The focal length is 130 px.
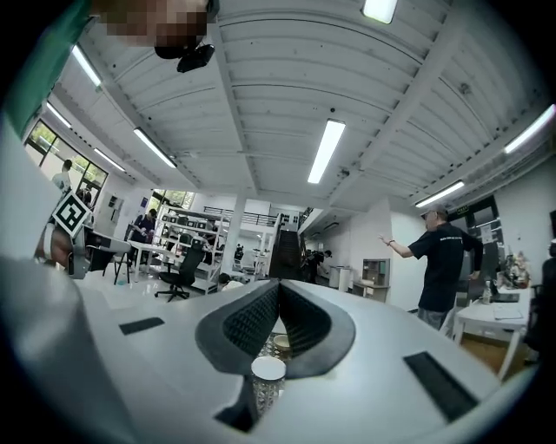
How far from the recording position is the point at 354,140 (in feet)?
5.449

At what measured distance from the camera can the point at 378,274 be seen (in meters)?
2.483

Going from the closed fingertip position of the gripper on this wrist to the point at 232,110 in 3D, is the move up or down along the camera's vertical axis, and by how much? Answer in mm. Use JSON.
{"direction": "up", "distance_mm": 1409}

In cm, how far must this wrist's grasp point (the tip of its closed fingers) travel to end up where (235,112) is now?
205.9

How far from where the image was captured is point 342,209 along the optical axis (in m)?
3.580

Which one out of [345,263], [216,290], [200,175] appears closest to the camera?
[216,290]

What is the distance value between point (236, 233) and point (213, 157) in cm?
194.0

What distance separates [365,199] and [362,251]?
1.510m

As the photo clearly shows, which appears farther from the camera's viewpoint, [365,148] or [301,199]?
[301,199]

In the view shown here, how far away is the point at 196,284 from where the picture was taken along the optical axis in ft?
8.584

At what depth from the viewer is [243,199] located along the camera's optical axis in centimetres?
360.2

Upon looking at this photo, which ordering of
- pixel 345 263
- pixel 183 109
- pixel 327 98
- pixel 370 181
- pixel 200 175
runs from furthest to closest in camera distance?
pixel 345 263 > pixel 200 175 > pixel 370 181 > pixel 183 109 > pixel 327 98

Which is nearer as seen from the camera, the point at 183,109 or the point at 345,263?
the point at 183,109

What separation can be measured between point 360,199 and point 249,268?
3611 mm

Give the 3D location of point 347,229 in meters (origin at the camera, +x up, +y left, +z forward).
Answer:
(-0.466, -2.463, 4.595)

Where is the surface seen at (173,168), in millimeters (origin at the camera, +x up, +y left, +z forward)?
(1406, 3129, 3060)

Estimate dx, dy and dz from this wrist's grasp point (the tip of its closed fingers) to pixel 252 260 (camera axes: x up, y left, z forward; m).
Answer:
(-1.154, 0.785, 3.370)

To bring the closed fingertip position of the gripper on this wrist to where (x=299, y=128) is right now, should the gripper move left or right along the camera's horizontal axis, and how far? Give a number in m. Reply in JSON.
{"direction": "right", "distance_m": 0.268}

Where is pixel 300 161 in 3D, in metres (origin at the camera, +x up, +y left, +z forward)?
(0.990, -0.341, 2.235)

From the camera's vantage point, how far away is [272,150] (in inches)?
86.14

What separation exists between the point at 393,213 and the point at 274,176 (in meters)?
2.971

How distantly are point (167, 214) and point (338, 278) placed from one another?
5662mm

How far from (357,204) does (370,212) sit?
442 millimetres

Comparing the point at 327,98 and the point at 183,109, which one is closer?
the point at 327,98

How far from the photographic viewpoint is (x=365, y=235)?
135.42 inches

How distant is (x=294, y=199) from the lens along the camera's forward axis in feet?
11.937

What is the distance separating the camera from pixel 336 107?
1246 millimetres
